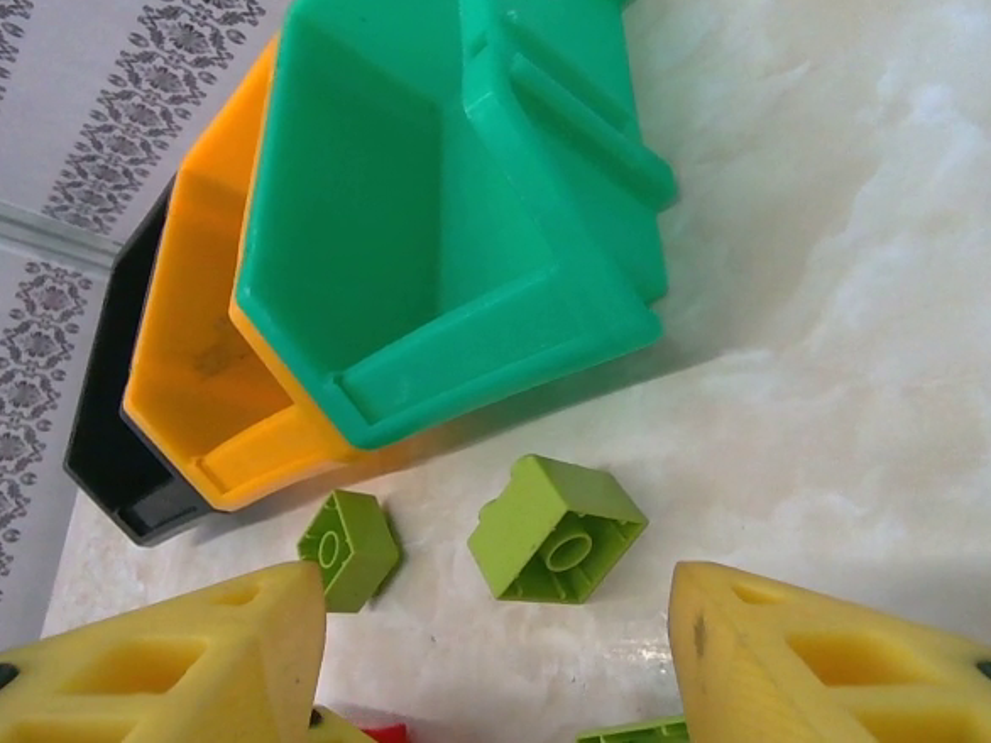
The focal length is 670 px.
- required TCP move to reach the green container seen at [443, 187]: 2 centimetres left, 1 centimetre up and 22 centimetres forward
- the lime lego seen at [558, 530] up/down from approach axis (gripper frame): 4 centimetres down
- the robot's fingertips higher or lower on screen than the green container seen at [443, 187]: Lower
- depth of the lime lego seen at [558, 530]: 16 centimetres
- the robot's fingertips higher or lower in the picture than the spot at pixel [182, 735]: Higher
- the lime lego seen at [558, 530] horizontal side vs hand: Right
